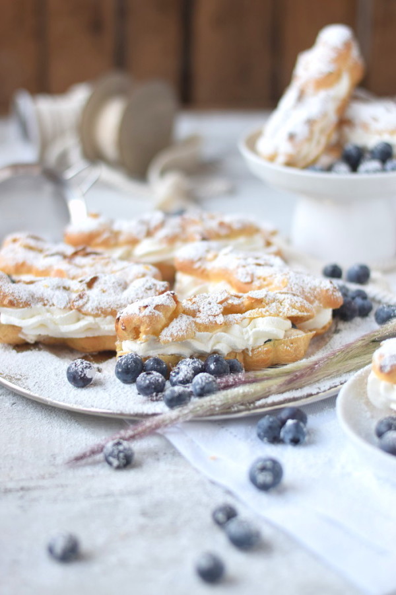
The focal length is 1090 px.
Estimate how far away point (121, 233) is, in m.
0.68
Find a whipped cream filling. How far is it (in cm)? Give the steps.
Position in the image: (216, 340)
Endpoints: (123, 352), (290, 328)
Apparent span = √((290 - 123)² + (352 - 328)²) = 169 px
Actual span ≈ 8.7 cm
Distance from the camera = focal length · actual span / apparent span = 1090 · 8.7 / 169 = 56.1 cm
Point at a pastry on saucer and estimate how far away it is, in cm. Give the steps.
Position in the image: (216, 327)
Endpoints: (115, 327), (311, 333)
Apparent span = √((311 - 115)² + (333 - 327)²) = 196 px
Actual span ≈ 10.2 cm
Distance from the camera = focal length · actual span / apparent span = 1090 · 10.2 / 196 = 56.7 cm
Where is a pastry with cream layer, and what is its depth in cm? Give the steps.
Position in the image: (165, 236)
Endpoints: (65, 238), (274, 232)
Apparent span = √((274 - 65)² + (238 - 232)²) = 209 px
Actual span ≈ 13.2 cm
Distance from the camera = focal length · actual span / apparent span = 1090 · 13.2 / 209 = 68.8 cm
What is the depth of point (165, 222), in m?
0.69
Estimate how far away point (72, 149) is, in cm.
99.9
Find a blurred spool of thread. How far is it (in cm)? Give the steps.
Position in the image: (49, 115)
Endpoints: (18, 129), (91, 92)
Apparent span = √((91 - 18)² + (129 - 92)²) = 82 px
Actual span ≈ 7.5 cm
Distance from the camera = focal length · actual span / apparent span = 1090 · 7.5 / 82 = 99.7 cm
